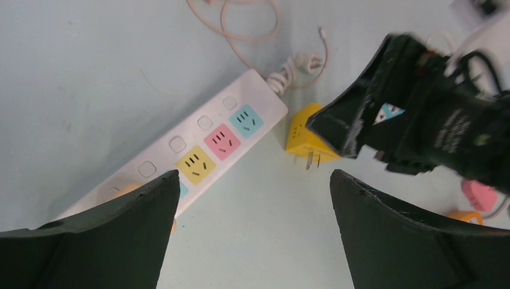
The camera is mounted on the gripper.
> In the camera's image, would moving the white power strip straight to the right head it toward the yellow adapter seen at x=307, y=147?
yes
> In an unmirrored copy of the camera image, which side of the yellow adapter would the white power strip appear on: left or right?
left
